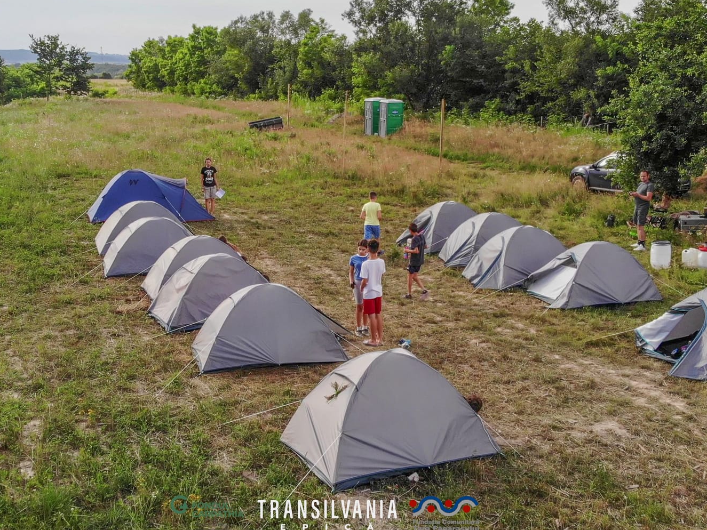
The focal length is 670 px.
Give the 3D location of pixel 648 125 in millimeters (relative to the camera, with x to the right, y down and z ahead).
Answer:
(6966, -3324, 16025)

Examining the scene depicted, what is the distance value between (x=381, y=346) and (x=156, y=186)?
31.3 ft

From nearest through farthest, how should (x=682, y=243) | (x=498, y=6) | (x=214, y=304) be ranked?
(x=214, y=304) → (x=682, y=243) → (x=498, y=6)

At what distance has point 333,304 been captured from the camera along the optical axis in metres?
12.3

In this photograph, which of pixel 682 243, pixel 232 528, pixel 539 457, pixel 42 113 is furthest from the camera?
pixel 42 113

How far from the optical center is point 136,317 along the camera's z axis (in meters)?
11.2

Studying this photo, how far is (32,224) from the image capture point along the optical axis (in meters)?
16.2

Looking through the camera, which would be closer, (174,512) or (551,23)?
(174,512)

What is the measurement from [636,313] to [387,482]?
6.97 meters

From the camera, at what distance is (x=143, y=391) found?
8.50m

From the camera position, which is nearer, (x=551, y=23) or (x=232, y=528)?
(x=232, y=528)

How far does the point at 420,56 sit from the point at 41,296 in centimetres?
3640

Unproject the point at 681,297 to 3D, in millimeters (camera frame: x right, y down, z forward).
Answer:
(5991, 585, 12459)

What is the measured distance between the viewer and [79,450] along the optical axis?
709 centimetres

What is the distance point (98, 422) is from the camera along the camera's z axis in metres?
7.71

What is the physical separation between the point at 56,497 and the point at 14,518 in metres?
0.38

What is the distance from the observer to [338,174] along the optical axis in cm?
2364

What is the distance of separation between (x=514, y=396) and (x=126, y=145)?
2340 centimetres

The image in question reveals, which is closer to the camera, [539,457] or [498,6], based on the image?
[539,457]

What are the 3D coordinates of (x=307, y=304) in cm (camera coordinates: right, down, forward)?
(-68, 58, 982)

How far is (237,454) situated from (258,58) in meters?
61.6

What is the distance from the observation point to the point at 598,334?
35.8 feet

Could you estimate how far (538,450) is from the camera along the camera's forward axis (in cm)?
740
